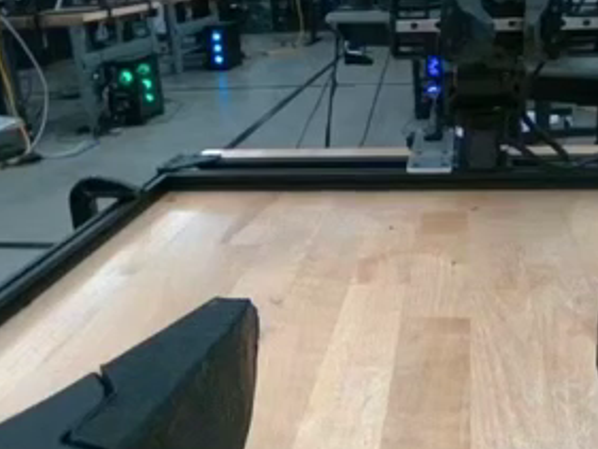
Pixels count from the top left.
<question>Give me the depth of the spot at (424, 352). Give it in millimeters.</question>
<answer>Estimated at 448mm.</answer>
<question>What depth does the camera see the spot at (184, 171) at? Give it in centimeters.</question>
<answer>The depth is 82.1cm.</answer>
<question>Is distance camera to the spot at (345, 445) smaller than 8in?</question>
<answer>No</answer>
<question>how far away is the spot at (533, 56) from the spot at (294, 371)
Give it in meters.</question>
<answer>roughly 0.296m</answer>
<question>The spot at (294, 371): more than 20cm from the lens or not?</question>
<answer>Yes</answer>
